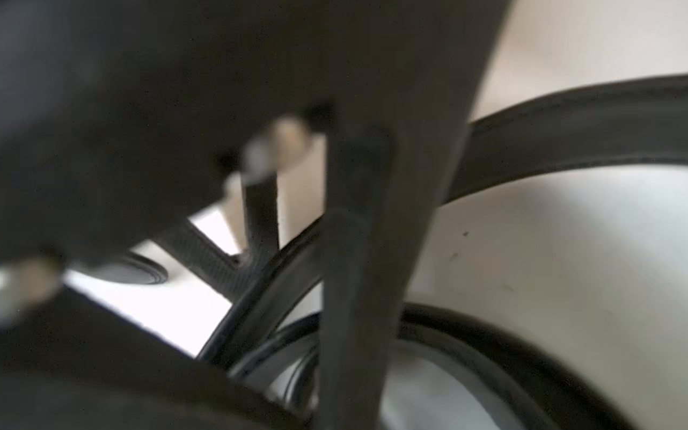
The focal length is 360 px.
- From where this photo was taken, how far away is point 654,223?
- Estimated at 13.7 centimetres.
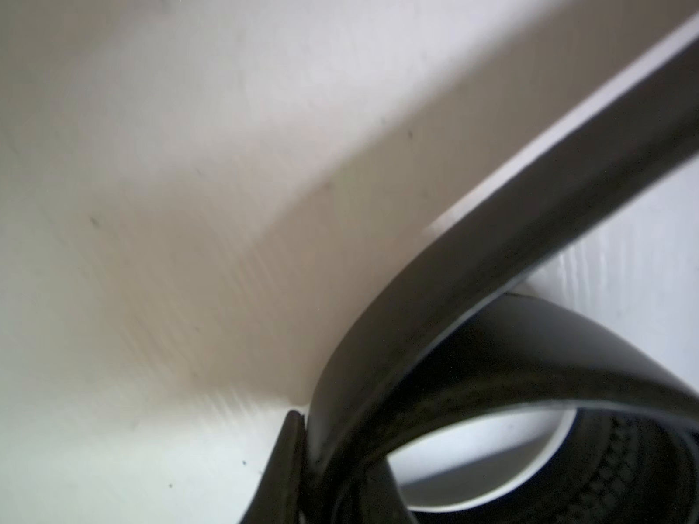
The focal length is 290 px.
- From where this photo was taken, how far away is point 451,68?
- Estimated at 6.7 centimetres.
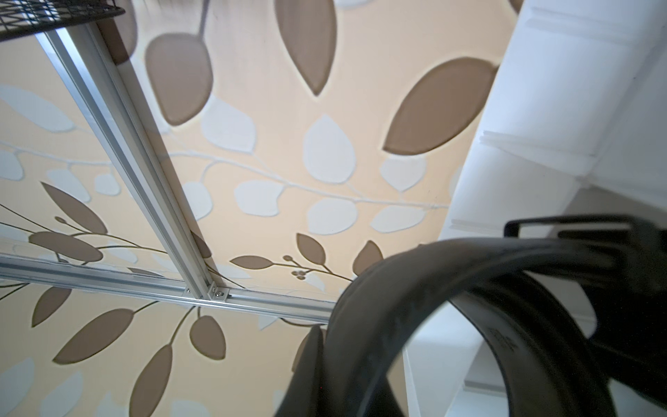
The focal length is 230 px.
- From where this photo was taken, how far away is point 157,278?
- Estimated at 50.3 centimetres.
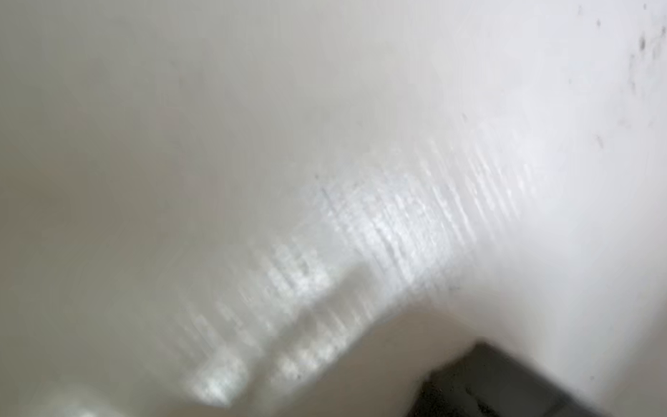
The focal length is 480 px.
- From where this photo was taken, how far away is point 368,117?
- Estimated at 9.4 centimetres.
